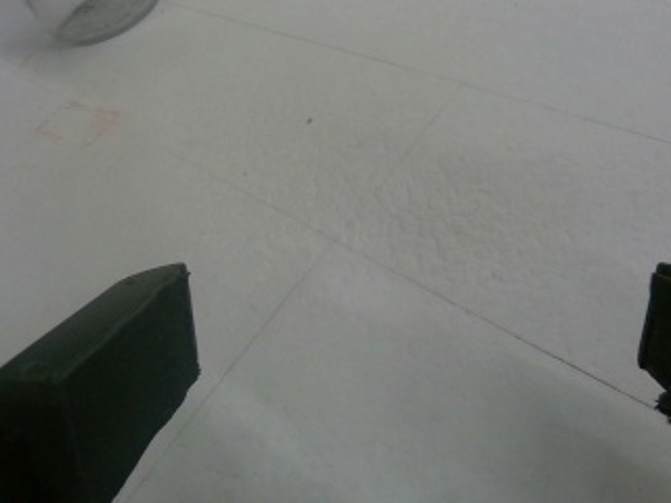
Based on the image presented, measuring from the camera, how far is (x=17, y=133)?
25.8 cm

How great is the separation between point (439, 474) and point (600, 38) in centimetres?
19.1

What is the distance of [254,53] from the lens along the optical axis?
0.809ft

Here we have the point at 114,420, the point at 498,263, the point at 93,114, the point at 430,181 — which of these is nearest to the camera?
the point at 114,420

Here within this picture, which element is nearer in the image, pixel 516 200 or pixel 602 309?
pixel 602 309

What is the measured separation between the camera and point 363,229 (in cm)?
16.8

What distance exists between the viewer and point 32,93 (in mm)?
277

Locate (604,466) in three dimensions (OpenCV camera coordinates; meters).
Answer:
(0.068, 0.055, 0.109)

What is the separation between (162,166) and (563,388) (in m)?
0.19

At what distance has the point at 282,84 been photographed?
226mm

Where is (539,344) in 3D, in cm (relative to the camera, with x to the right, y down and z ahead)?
(6.0, 2.7, 12.9)

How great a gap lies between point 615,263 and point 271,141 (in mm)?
145

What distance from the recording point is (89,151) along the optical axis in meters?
0.23

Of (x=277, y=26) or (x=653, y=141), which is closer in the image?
(x=653, y=141)

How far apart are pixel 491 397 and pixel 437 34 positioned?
17.4 centimetres

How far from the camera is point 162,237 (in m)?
0.19

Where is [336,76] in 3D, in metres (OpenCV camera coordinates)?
(0.001, -0.084, 0.219)

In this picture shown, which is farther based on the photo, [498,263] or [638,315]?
[498,263]

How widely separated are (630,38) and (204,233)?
0.20 m

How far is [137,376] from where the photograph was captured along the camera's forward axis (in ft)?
0.24

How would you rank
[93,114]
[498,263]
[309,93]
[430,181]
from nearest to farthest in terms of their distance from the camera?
[498,263] → [430,181] → [309,93] → [93,114]

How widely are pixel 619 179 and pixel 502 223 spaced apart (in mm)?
44

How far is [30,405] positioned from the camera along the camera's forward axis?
0.06 metres
